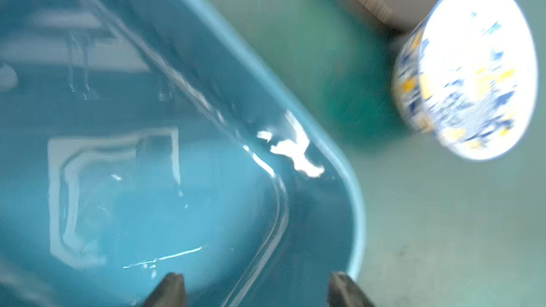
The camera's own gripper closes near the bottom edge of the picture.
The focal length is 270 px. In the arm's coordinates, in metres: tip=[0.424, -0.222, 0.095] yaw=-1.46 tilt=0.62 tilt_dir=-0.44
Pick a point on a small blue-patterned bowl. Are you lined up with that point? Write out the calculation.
Small blue-patterned bowl: pixel (465, 72)
Spot straight below the gripper: (214, 232)
Offset right in the picture ≈ 0.209 m
Offset up in the picture ≈ 0.111 m
Picture right, in the arm's axes = (cos(yaw), sin(yaw)) = (cos(-1.46), sin(-1.46)) = (0.111, -0.994)
Picture up, in the arm's axes = (-sin(yaw), cos(yaw)) = (0.994, 0.111)
Move = offset right × picture right + offset up × picture up = 0.209 × (0.111, -0.994) + 0.111 × (0.994, 0.111) = (0.134, -0.195) m
New position = tip + move = (0.424, -0.222) + (0.134, -0.195) = (0.558, -0.417) m
Length of the move = √(0.134² + (-0.195)²) = 0.237 m
Lined up (within 0.02 m)? 0.237 ≥ 0.02, so no
